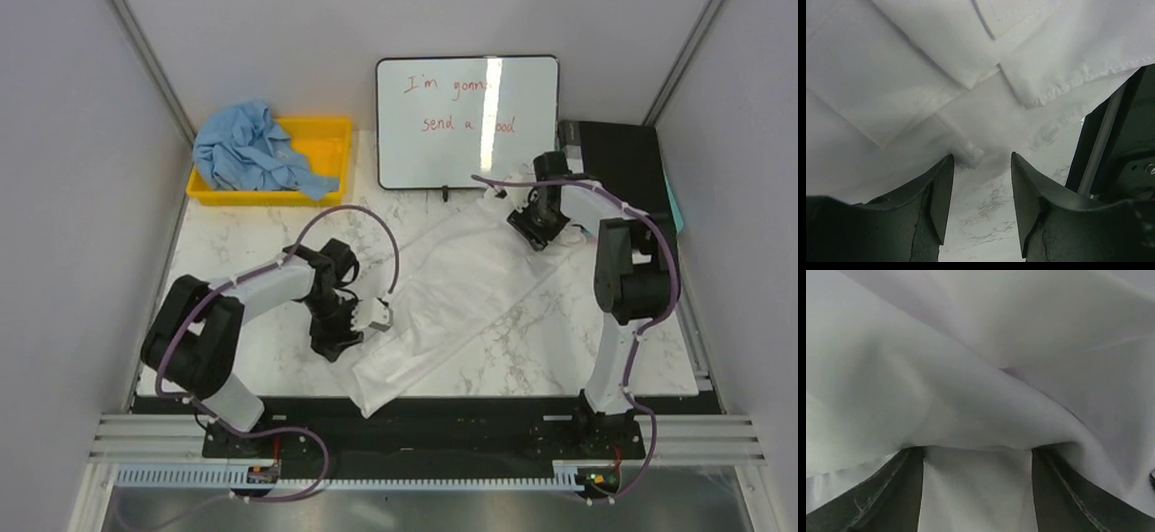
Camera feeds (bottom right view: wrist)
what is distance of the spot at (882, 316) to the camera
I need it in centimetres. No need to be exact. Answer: 12 cm
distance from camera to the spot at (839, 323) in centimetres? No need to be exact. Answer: 12 cm
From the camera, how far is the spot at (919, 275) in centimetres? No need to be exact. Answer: 12 cm
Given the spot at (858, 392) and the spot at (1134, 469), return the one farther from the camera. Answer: the spot at (1134, 469)
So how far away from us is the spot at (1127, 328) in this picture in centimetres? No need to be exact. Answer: 12 cm
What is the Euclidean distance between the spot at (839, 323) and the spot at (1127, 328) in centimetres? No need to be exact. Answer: 8 cm
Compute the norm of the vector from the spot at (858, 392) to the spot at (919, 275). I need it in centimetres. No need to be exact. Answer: 4 cm
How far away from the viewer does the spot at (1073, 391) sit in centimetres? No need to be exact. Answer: 13 cm
